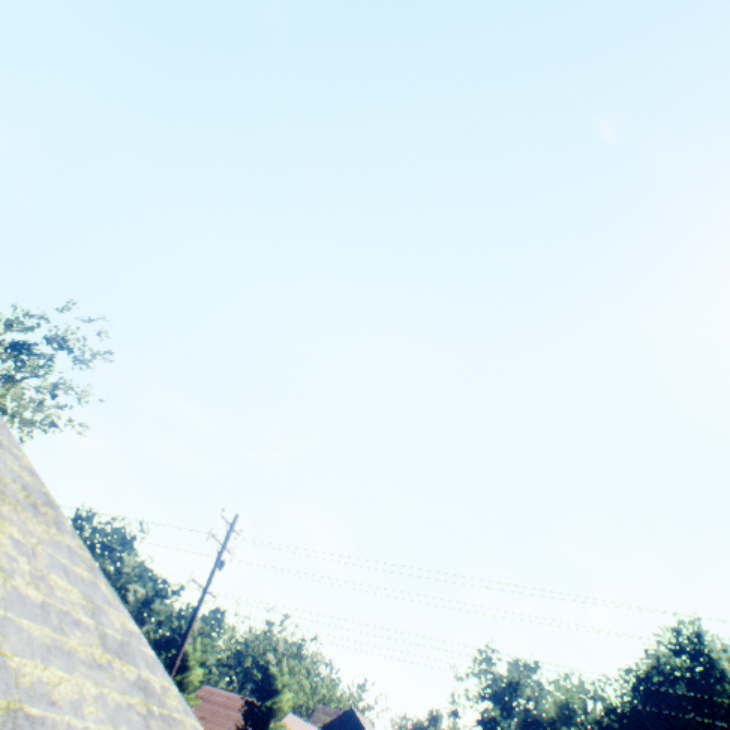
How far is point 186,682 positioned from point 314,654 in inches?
1229

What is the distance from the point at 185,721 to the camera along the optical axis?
4979 millimetres

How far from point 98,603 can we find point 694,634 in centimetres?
7255

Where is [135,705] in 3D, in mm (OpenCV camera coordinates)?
(-2065, 3042, 4280)

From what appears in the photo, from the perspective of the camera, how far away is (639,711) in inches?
2188

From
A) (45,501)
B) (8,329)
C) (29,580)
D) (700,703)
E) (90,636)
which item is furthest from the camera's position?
(700,703)

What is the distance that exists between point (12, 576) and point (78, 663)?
888 mm

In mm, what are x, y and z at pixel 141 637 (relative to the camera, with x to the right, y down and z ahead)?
(-2485, 3013, 5279)

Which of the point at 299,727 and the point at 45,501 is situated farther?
the point at 299,727

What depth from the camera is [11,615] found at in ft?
11.3

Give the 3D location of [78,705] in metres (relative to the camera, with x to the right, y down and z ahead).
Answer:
(-2.14, 2.52, 3.54)

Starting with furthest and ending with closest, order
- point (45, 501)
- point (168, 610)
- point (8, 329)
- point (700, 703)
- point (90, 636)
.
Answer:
point (700, 703) → point (168, 610) → point (8, 329) → point (45, 501) → point (90, 636)

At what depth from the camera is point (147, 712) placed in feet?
14.4

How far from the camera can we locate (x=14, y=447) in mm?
5310

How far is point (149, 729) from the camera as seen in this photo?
4.24 metres

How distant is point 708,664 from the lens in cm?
5470

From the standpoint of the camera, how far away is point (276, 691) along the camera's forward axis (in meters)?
29.7

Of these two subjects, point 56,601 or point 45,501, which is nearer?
point 56,601

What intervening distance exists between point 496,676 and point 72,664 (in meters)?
93.1

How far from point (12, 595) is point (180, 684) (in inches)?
1343

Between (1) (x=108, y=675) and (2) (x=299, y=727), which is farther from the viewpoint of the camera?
(2) (x=299, y=727)

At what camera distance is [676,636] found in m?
58.3

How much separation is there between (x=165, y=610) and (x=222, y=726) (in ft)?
33.0
